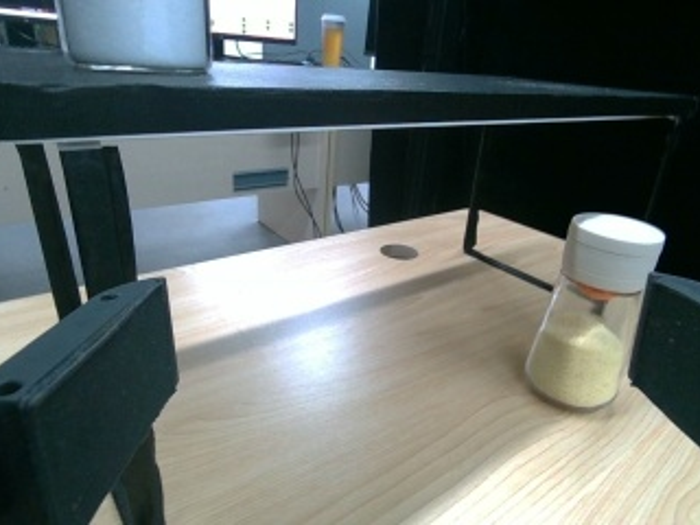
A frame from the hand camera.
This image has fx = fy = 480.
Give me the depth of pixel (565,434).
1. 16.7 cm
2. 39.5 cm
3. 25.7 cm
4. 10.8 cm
2
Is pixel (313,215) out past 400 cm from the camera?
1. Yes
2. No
2
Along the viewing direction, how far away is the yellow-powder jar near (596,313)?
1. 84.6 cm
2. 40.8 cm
2
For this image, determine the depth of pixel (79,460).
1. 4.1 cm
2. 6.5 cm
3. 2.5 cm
2
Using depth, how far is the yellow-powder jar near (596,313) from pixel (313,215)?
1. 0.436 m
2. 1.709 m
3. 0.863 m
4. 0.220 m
2
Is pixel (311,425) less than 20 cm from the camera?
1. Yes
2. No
2
